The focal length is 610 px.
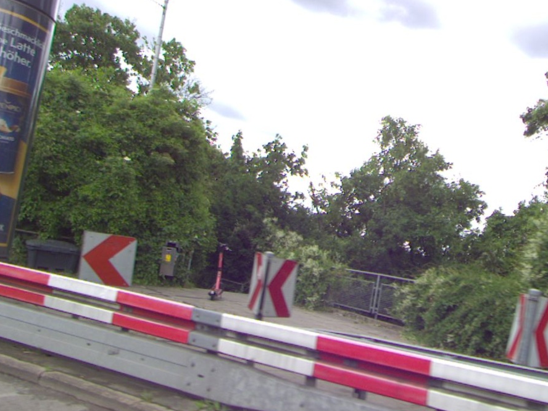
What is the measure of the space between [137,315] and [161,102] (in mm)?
12410

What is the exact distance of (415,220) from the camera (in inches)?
961

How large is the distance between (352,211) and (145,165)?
11.9 metres

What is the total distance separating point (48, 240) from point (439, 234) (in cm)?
1446

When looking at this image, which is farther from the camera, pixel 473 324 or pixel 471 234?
pixel 471 234

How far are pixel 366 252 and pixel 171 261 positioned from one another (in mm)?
10448

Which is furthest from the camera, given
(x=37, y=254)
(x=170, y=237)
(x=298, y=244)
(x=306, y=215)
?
(x=306, y=215)

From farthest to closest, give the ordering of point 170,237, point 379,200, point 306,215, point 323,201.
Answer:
point 323,201
point 379,200
point 306,215
point 170,237

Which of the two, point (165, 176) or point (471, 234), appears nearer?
point (165, 176)

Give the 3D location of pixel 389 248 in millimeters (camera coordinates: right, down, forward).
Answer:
(5065, 1811, 26268)

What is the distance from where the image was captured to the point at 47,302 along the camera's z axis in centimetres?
613

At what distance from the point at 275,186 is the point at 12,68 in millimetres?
12304

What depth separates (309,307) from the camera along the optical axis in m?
15.2

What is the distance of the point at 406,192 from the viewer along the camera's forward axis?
24041 millimetres

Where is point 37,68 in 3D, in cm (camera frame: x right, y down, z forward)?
(-373, -209, 1049)

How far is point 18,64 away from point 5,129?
0.97m

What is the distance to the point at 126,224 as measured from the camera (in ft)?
50.3

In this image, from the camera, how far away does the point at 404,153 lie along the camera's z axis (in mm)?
25698

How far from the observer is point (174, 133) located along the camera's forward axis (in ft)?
55.4

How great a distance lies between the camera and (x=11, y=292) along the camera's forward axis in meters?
6.42

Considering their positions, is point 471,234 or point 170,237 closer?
point 170,237

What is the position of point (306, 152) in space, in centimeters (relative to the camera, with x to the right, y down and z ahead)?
(132, -200, 2425)

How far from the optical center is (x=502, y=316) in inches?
399
